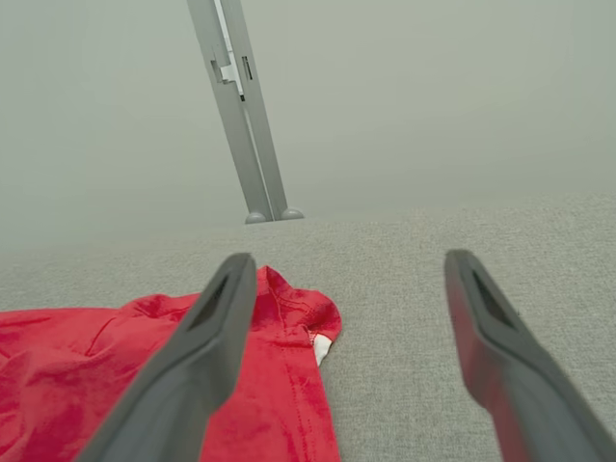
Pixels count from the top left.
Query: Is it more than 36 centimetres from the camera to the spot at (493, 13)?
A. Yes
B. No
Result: A
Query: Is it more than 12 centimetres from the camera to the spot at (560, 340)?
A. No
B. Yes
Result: B
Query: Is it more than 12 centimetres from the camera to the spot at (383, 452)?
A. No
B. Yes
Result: B
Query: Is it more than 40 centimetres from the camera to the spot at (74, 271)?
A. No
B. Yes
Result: B
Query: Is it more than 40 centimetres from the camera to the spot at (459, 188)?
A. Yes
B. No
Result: A
